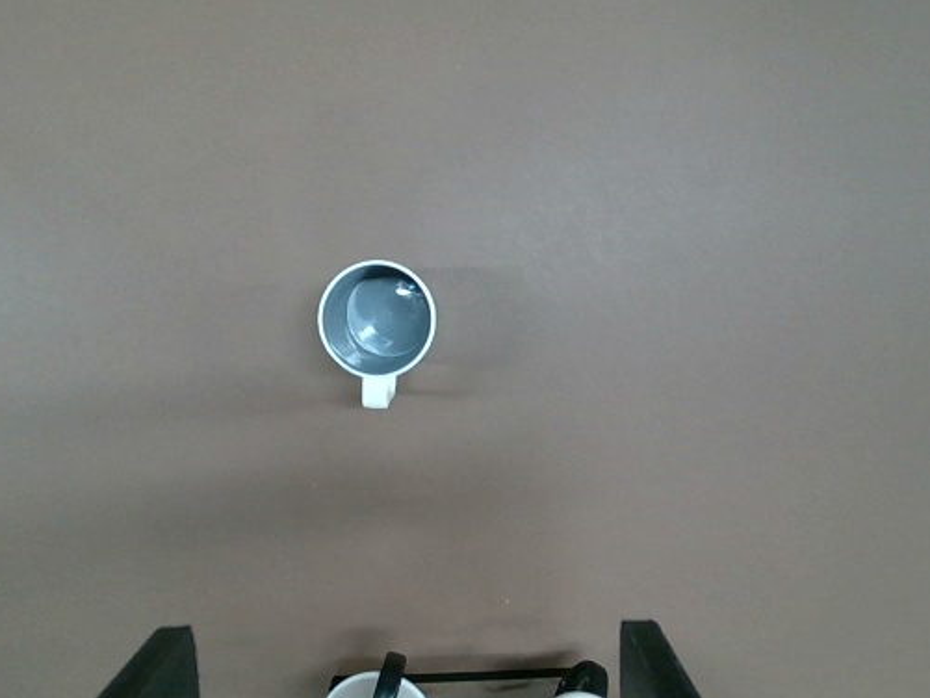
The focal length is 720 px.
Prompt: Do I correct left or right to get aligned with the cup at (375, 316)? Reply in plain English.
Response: To center on the cup at (375, 316), the arm must translate left.

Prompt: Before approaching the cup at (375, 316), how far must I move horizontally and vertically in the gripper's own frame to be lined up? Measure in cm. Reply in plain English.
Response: In gripper coordinates, pointing the fingers straight at the cup at (375, 316) calls for a shift of 5.2cm left and 5.7cm up.

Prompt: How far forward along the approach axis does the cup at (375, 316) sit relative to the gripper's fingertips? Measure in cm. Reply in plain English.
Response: Counting only the direction the gripper points, the cup at (375, 316) is ahead of the jaw tips by 43.8cm.

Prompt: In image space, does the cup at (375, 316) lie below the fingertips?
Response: No.

